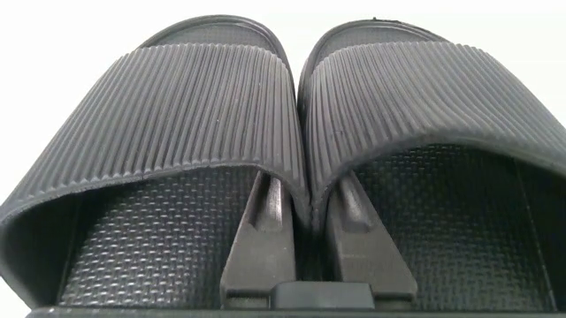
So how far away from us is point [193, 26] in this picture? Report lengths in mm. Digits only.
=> 134
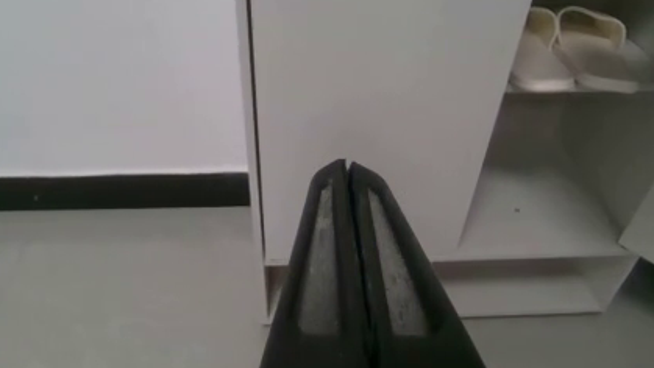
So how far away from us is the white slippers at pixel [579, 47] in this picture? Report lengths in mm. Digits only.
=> 675
